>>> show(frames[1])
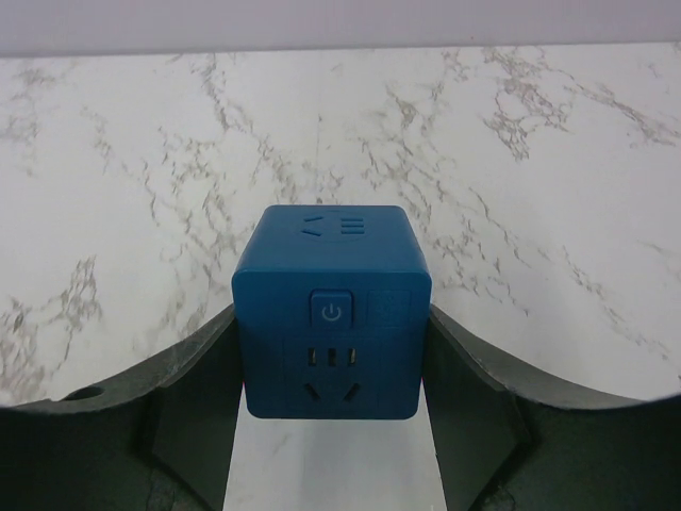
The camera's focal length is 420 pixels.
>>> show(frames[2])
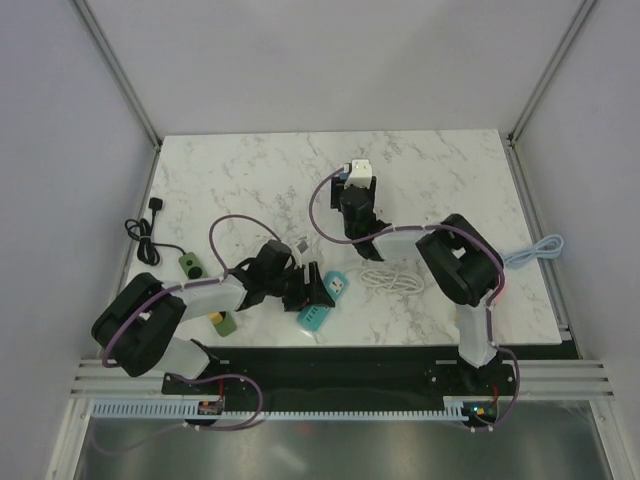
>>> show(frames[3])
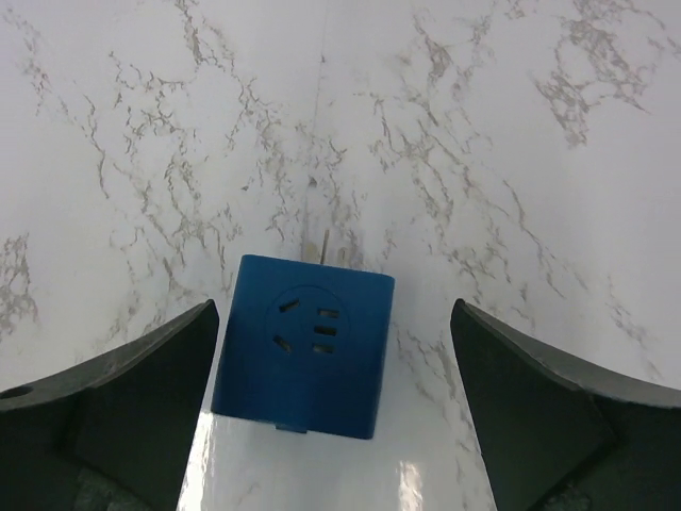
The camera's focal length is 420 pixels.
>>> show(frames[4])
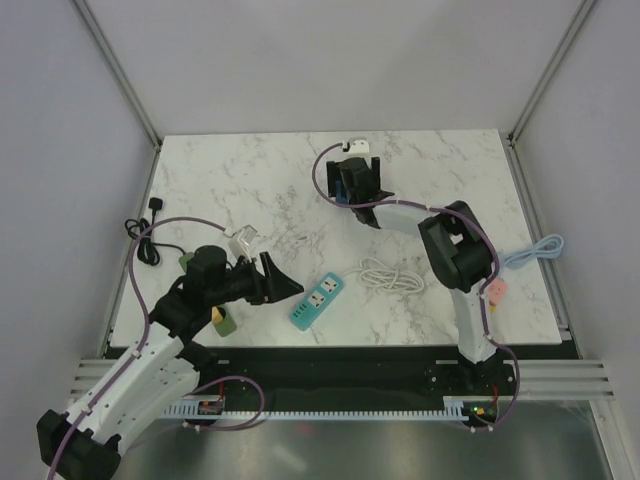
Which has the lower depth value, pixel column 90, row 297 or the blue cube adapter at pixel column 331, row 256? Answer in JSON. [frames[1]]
{"result": "blue cube adapter at pixel column 331, row 256"}
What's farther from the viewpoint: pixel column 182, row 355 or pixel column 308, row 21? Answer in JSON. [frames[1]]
{"result": "pixel column 308, row 21"}
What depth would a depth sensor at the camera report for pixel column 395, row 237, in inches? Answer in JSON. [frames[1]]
{"result_in": 5.6}
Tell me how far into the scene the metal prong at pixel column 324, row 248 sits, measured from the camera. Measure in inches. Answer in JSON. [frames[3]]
{"result_in": 8.7}
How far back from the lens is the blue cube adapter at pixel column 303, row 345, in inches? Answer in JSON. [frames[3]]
{"result_in": 5.8}
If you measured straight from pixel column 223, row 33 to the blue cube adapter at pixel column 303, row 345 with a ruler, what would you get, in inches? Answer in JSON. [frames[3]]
{"result_in": 8.4}
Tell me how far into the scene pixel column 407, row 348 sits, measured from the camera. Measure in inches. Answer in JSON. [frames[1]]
{"result_in": 5.1}
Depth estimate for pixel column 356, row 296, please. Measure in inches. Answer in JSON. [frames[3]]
{"result_in": 6.0}
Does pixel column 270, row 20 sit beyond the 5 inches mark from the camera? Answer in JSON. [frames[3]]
{"result": true}
